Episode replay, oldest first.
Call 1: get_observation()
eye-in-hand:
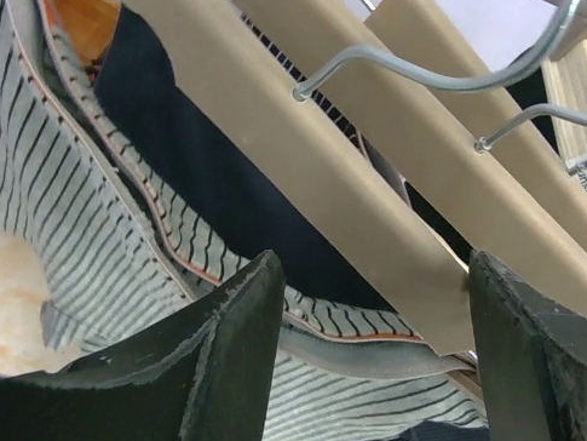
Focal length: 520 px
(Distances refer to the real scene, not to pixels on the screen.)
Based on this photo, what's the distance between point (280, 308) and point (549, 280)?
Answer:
7.9 cm
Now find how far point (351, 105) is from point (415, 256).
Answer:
4.5 cm
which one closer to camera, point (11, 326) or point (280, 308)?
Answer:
Point (280, 308)
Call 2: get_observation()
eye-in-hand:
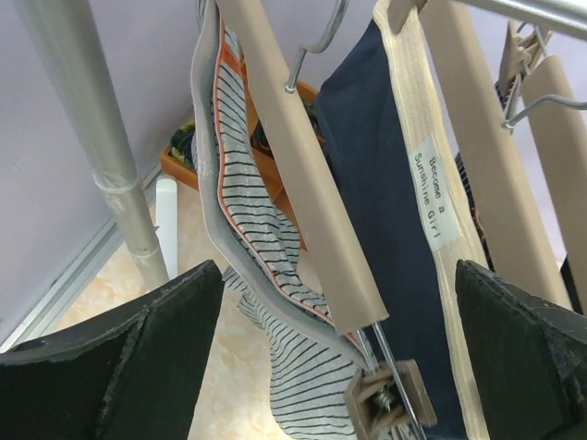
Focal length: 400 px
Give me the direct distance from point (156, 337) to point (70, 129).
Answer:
40.6 cm
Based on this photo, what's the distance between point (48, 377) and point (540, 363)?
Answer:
9.3 cm
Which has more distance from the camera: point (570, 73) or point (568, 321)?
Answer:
Point (570, 73)
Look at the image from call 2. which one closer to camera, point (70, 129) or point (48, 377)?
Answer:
Point (48, 377)
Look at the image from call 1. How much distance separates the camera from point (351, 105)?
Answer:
14.3 cm
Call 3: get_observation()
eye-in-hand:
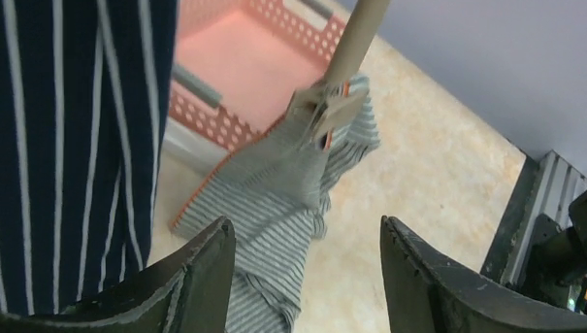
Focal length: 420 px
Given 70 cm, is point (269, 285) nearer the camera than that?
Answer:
Yes
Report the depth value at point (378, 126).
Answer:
63.9 cm
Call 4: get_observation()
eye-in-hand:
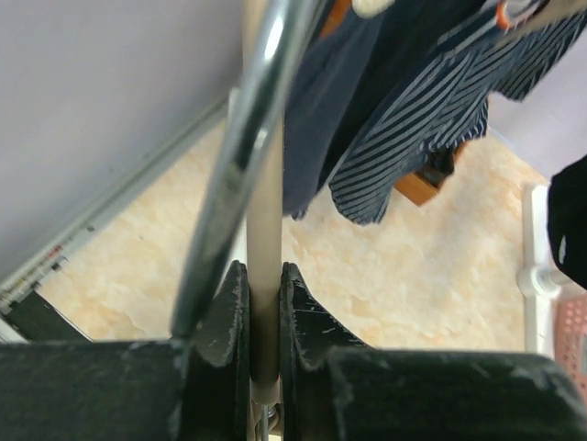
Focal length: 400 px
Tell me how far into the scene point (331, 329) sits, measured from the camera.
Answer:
8.6 cm
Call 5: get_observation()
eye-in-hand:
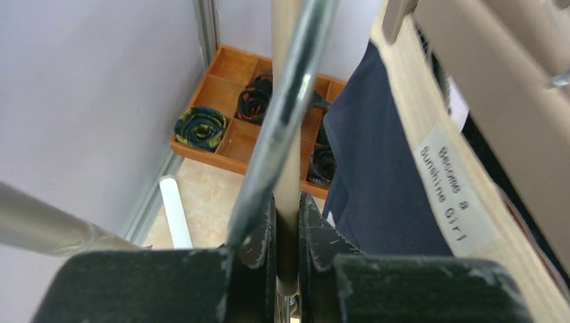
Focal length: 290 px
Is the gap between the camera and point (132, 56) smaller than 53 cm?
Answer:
Yes
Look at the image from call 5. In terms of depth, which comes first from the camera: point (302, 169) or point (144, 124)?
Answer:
Point (144, 124)
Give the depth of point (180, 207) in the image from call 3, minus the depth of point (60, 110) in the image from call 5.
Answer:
11.9 cm
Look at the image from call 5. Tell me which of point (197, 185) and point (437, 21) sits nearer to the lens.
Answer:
Point (437, 21)
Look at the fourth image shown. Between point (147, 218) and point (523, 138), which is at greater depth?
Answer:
Point (523, 138)
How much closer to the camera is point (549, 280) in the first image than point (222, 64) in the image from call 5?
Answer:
49.8 cm
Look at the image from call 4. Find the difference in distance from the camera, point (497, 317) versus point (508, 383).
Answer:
58.5 cm
